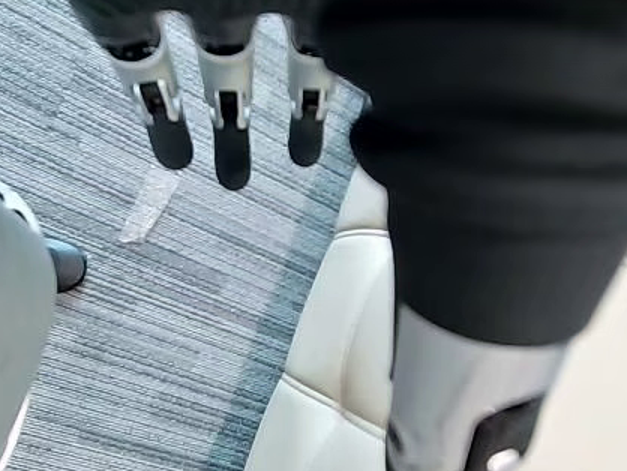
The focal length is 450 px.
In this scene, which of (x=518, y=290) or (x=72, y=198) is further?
(x=72, y=198)

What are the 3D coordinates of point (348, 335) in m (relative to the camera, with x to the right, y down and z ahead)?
(0.036, 0.102, 0.468)

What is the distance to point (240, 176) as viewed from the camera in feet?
0.644

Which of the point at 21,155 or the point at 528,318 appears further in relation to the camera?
the point at 21,155

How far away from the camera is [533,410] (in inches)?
3.04

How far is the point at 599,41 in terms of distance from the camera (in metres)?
0.050

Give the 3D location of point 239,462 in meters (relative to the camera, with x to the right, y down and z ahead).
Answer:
(-0.104, 0.317, 0.621)

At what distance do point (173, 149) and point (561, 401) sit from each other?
324 mm

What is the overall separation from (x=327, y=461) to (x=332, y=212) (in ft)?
1.266

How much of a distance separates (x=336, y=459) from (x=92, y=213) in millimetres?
410

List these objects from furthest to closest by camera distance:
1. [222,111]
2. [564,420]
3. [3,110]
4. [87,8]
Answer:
[3,110]
[564,420]
[222,111]
[87,8]

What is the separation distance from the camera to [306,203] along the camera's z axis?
69.6 centimetres

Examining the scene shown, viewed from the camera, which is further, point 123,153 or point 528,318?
point 123,153

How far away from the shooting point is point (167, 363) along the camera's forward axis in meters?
0.589

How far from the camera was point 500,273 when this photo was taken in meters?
0.065

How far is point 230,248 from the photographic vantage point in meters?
0.639

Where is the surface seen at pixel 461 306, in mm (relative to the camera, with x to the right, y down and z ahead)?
(22, 11, 69)

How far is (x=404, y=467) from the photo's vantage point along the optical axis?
0.089 m

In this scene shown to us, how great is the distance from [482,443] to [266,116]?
0.644 m

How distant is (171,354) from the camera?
593 millimetres

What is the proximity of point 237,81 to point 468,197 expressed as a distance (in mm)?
113

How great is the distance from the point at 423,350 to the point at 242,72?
0.112m

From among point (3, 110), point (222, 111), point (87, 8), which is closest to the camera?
point (87, 8)
